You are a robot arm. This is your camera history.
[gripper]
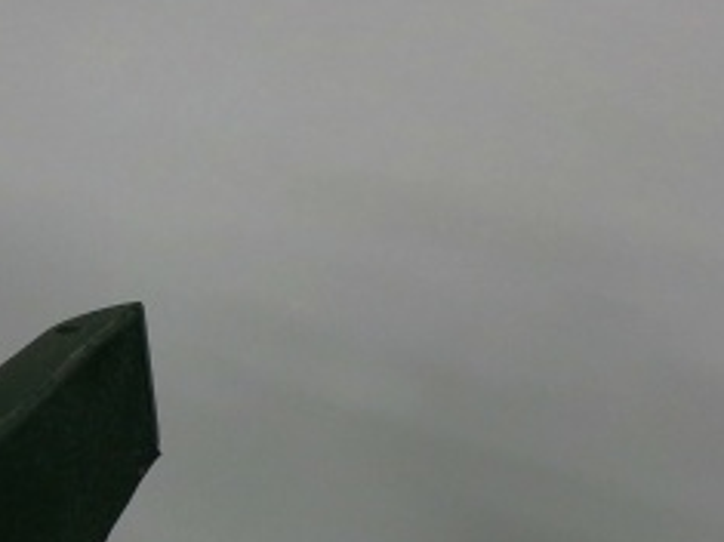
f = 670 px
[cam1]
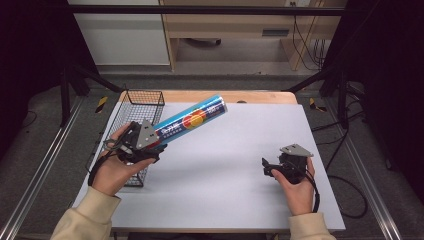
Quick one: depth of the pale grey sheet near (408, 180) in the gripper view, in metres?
0.194 m
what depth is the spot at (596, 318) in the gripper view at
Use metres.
0.165 m
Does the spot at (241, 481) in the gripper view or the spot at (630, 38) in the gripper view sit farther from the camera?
the spot at (630, 38) in the gripper view
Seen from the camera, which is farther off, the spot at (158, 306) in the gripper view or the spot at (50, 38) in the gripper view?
the spot at (50, 38) in the gripper view
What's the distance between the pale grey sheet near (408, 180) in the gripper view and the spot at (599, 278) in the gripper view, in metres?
0.060 m
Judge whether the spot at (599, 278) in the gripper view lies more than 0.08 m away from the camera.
yes
